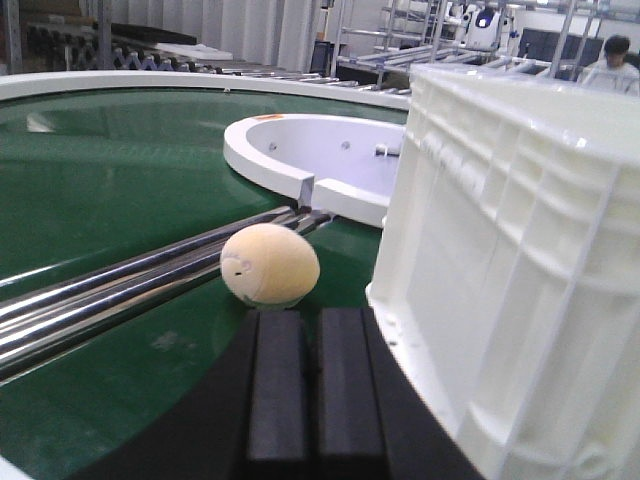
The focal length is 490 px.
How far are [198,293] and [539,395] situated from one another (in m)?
0.308

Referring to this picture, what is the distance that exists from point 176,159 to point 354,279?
0.443m

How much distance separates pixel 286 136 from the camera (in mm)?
1111

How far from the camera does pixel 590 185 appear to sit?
18.6 centimetres

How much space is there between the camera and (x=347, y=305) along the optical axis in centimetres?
46.7

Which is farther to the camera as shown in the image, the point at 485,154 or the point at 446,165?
the point at 446,165

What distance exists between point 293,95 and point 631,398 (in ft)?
4.983

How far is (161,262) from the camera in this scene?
0.516 metres

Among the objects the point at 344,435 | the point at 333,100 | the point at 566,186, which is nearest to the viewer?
the point at 344,435

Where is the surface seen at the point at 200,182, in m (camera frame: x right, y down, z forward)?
(-0.157, -0.051, 0.743)

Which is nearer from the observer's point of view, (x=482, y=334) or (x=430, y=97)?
(x=482, y=334)

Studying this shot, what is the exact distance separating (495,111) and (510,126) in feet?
0.049

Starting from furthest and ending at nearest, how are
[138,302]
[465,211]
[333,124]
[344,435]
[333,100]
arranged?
1. [333,100]
2. [333,124]
3. [138,302]
4. [465,211]
5. [344,435]

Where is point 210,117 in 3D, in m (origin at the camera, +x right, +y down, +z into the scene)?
(-0.221, -0.232, 1.164)

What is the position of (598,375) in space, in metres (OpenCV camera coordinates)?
(0.119, 0.065, 0.204)

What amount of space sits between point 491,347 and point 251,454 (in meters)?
0.192

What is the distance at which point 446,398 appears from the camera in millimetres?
332

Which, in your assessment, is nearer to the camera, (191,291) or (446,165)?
(446,165)

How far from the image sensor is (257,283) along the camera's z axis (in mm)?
413

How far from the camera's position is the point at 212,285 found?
1.541 feet

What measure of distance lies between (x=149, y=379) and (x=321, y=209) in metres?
0.400

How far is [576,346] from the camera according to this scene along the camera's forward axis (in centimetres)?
20.5

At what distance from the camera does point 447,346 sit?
33.4cm
